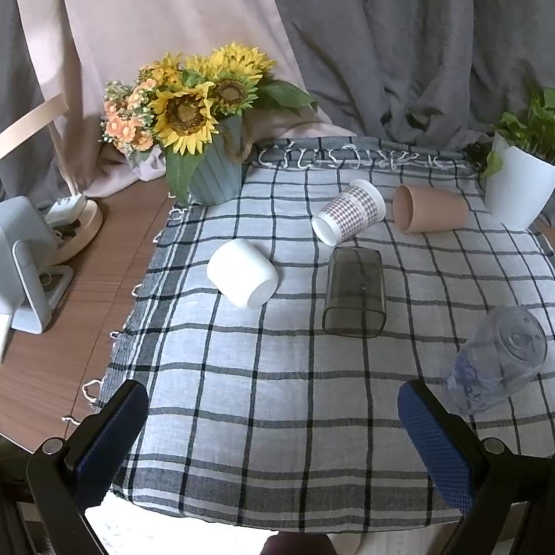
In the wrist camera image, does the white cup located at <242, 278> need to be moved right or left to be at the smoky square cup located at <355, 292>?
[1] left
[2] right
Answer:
[2]
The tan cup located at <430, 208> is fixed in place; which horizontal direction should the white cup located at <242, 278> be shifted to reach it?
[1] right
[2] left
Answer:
[1]
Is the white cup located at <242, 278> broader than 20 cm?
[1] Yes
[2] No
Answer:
[2]
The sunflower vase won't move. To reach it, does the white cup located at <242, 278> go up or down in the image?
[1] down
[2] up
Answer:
[2]
